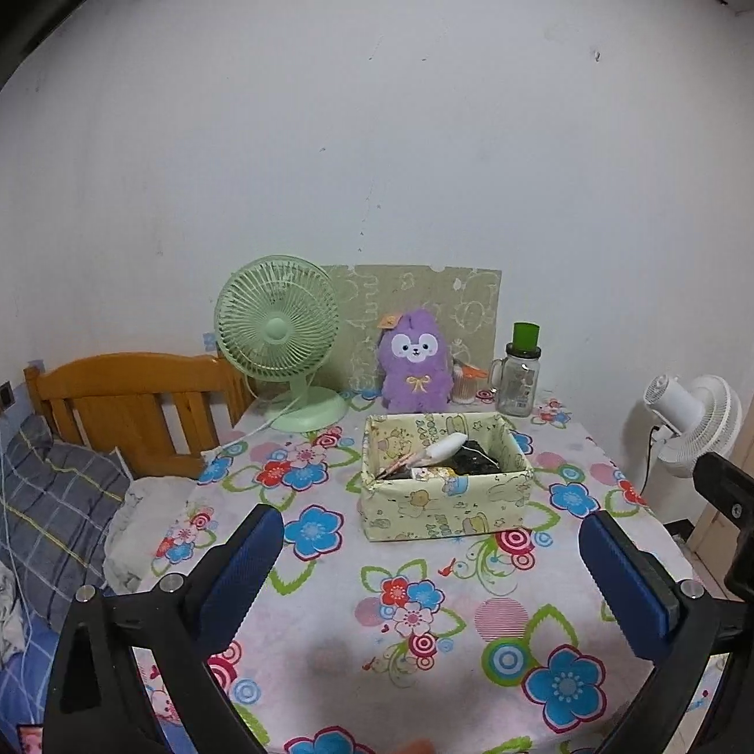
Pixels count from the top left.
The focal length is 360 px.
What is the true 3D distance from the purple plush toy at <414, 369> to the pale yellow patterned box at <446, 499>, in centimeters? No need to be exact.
approx. 35 cm

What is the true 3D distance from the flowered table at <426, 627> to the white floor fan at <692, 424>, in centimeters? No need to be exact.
approx. 81 cm

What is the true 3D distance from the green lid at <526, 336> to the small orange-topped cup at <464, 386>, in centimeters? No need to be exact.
approx. 17 cm

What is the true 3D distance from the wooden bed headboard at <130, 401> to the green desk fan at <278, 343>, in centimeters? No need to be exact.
approx. 61 cm

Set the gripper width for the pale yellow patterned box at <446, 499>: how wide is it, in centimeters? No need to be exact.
approx. 20 cm

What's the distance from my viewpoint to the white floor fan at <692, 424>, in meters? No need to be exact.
approx. 0.72 m

